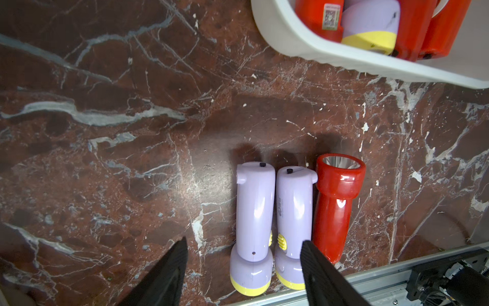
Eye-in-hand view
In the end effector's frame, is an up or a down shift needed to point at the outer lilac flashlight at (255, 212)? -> In the tool frame, pointing straight at the outer lilac flashlight at (255, 212) requires the gripper to move down.
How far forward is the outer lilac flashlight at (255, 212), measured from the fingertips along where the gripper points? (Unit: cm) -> Approx. 5.5 cm.
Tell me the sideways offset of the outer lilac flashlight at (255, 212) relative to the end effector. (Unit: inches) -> For the outer lilac flashlight at (255, 212): 0.4 in to the right.
